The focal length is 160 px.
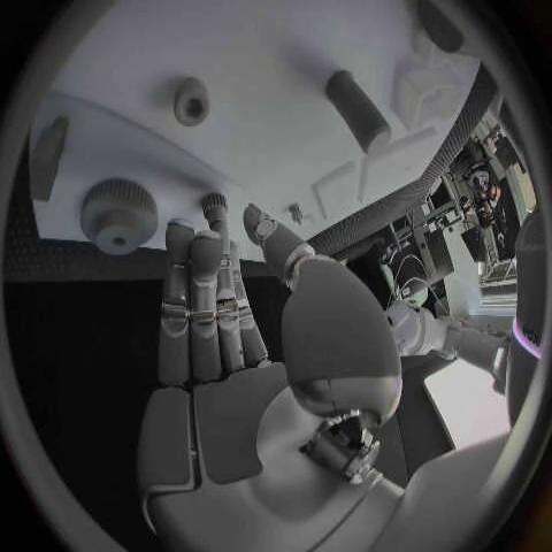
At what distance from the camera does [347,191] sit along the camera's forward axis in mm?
179

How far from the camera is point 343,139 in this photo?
9.8 cm

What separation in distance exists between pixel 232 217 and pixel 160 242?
0.270 feet

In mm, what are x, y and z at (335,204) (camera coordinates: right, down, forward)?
(91, -81, 200)

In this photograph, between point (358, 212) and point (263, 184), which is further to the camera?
point (358, 212)

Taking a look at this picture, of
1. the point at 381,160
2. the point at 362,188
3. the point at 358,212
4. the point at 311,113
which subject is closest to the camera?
the point at 311,113

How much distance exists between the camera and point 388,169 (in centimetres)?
15.6

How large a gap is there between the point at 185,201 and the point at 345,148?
0.142m

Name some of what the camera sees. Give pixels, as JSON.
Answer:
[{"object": "knurled knob", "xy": [119, 212]}]

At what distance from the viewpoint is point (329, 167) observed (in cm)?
13.4

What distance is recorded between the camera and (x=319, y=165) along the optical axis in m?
0.126

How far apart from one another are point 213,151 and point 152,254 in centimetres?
14.3

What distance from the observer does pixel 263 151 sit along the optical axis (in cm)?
8.6

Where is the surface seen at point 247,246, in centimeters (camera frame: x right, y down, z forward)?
(-3.7, -3.6, 24.0)

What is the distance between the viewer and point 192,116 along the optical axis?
40mm

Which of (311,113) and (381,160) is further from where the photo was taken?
(381,160)

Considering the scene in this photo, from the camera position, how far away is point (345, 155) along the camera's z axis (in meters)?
0.121

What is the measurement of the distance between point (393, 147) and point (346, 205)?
11.0 cm
